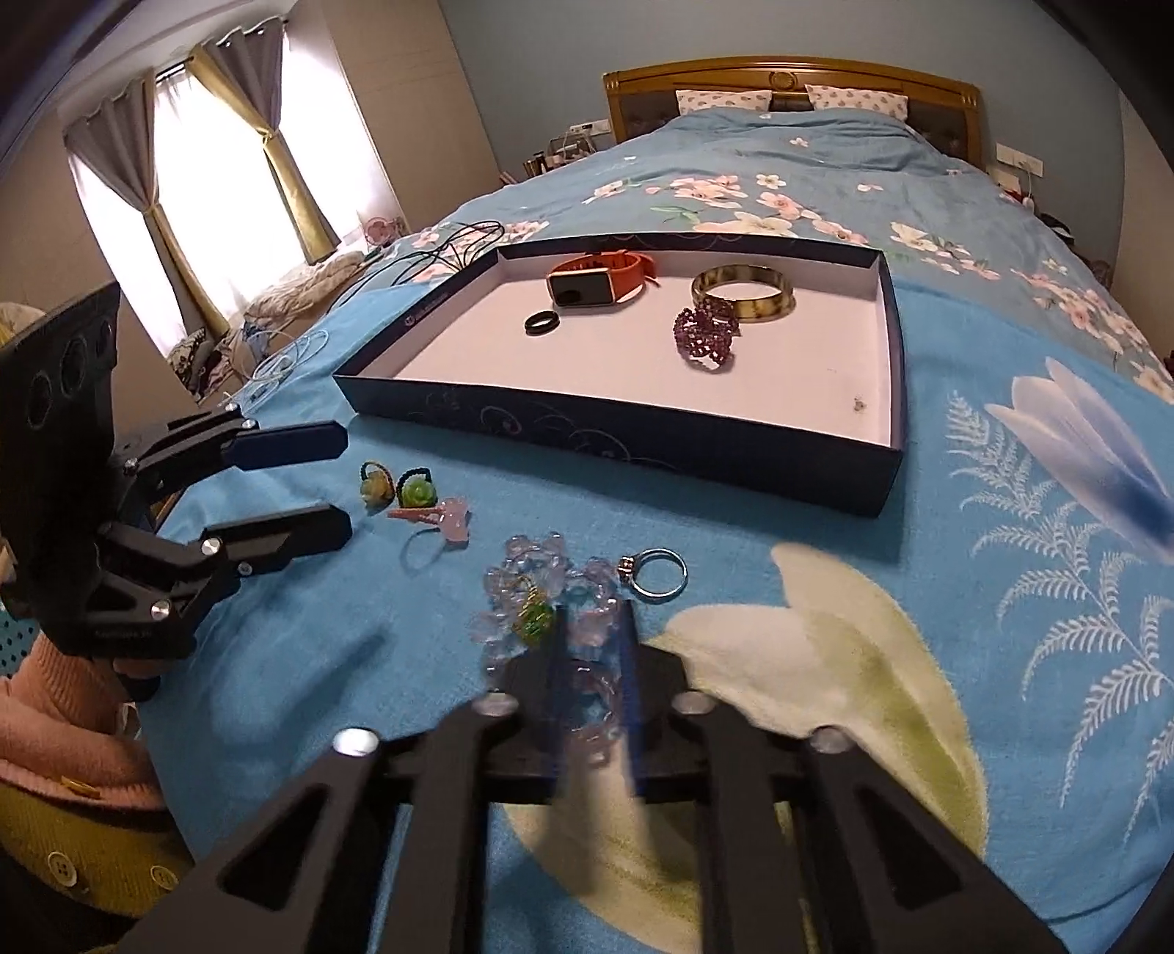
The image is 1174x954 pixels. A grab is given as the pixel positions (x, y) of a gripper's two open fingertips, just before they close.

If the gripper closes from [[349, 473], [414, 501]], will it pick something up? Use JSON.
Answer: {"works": false, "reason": "slips"}

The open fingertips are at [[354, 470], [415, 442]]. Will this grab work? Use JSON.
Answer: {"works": false, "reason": "misses"}

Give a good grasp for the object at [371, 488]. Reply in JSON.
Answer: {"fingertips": [[349, 500], [412, 469]]}

